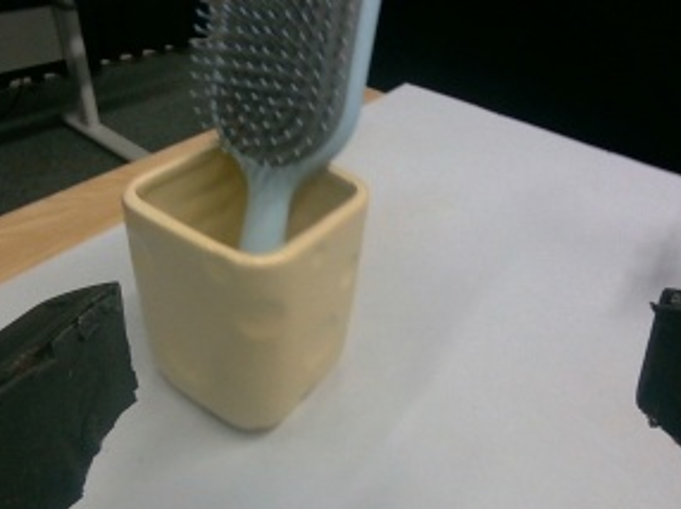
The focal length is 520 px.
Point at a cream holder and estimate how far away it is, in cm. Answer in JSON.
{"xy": [246, 312], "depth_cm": 19.3}
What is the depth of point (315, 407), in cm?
27.2
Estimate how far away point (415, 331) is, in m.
0.322
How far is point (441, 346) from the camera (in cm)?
31.5
